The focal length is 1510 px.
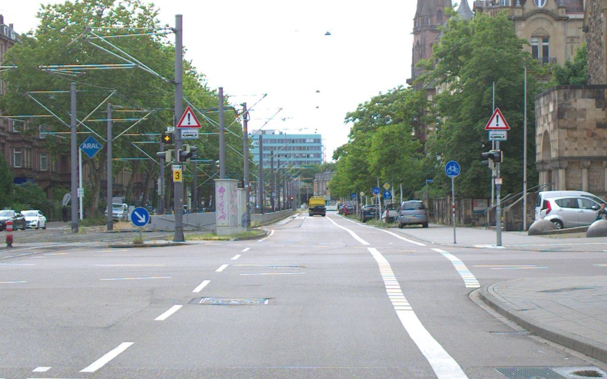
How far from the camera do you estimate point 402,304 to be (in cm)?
2251

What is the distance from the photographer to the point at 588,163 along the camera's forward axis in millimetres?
72092

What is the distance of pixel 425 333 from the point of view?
17777 mm

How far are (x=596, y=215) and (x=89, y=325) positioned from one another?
48315mm

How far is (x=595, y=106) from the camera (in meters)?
71.7

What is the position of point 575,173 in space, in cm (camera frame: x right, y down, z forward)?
(1301, -76, 7185)

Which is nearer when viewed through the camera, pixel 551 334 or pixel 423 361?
pixel 423 361

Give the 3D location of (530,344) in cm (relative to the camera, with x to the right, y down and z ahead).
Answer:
(246, 167, 1630)

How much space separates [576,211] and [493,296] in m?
41.2

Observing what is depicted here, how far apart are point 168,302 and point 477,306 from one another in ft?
14.9

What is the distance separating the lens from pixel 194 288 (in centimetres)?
2540

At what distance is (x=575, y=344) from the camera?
53.0 feet

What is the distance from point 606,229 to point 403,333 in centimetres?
3855

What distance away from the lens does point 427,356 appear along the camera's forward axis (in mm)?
14567

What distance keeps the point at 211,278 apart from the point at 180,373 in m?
14.9

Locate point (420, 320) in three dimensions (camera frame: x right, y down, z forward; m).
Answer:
(1.55, 1.72, 19.91)

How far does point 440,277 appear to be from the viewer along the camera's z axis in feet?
94.3

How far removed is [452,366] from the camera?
1362cm

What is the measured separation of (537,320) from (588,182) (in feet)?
178
